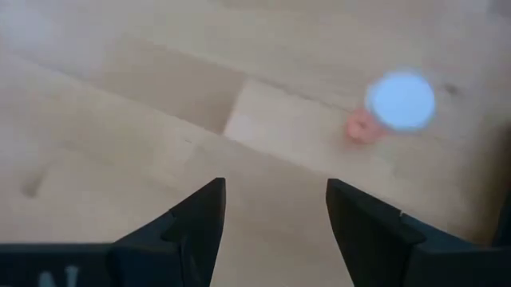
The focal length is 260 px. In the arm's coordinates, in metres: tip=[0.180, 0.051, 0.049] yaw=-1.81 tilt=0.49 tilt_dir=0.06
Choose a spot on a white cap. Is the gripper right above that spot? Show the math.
White cap: pixel (397, 105)
Where the gripper would land: (285, 182)
Offset right in the picture ≈ 0.050 m
Offset up in the picture ≈ 0.035 m
Picture right, in the arm's axes = (cos(yaw), sin(yaw)) = (cos(-1.81), sin(-1.81)) = (-0.237, -0.972)
Picture up, in the arm's axes = (-sin(yaw), cos(yaw)) = (0.972, -0.237)
Move = offset right · picture right + offset up · picture up = 0.050 · (-0.237, -0.972) + 0.035 · (0.972, -0.237) = (0.022, -0.057) m
New position = tip + move = (0.180, 0.051) + (0.022, -0.057) = (0.202, -0.006) m
Length of the move = √(0.022² + (-0.057)²) = 0.061 m
Lined up (within 0.02 m)? 0.061 ≥ 0.02, so no
